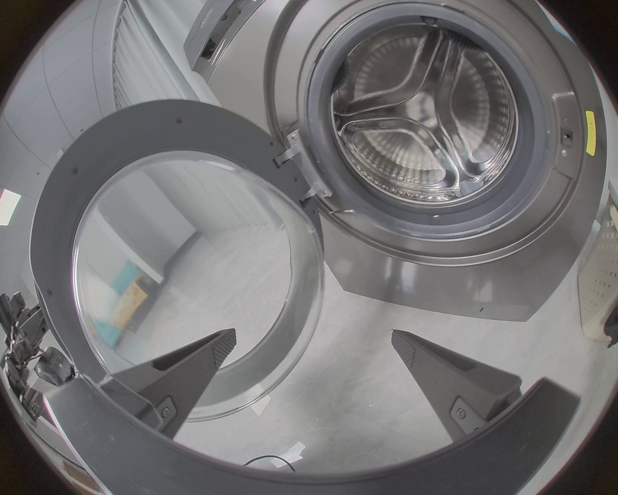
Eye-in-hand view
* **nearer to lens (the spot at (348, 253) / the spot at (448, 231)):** The spot at (448, 231).
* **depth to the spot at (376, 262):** 36.9 cm.
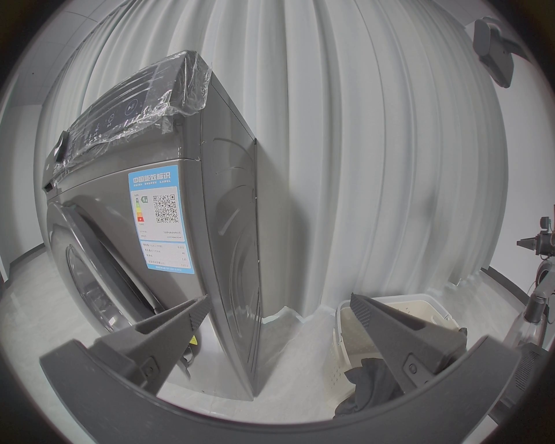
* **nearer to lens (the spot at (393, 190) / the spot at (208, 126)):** The spot at (208, 126).
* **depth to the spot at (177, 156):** 11.0 cm.
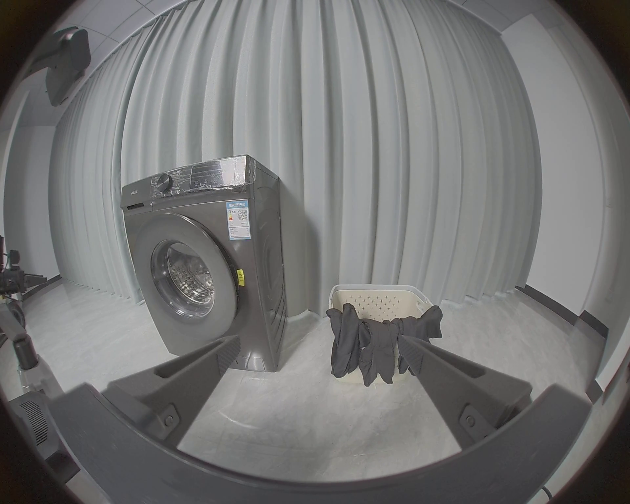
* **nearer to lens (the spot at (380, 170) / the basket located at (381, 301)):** The basket located at (381, 301).
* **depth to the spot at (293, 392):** 56.1 cm.
